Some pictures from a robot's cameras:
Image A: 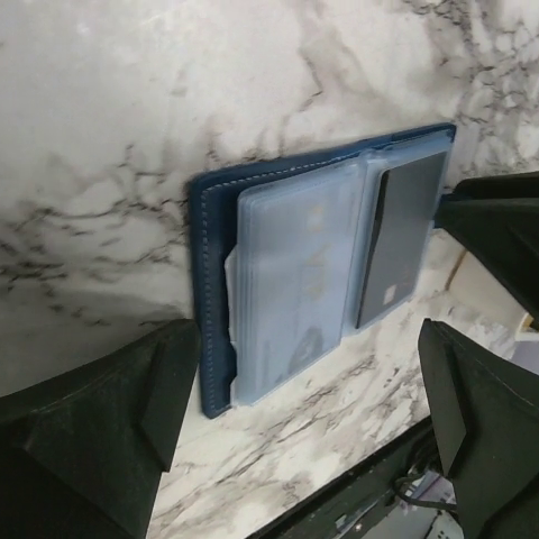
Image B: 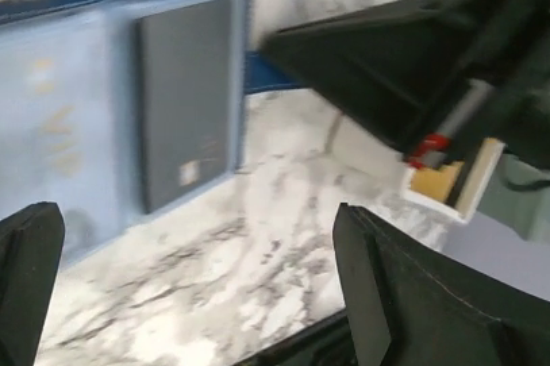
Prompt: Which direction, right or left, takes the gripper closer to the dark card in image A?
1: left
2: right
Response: 2: right

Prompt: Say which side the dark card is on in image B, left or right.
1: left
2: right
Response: 1: left

